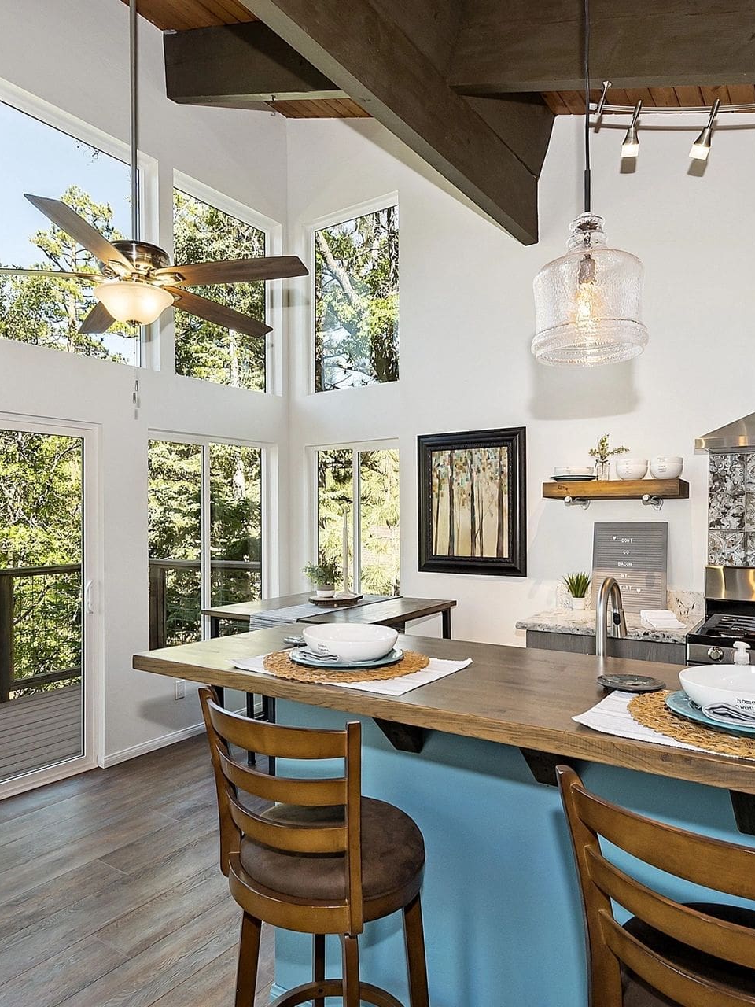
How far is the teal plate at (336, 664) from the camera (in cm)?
180.7
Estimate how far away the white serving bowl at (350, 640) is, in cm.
183.6
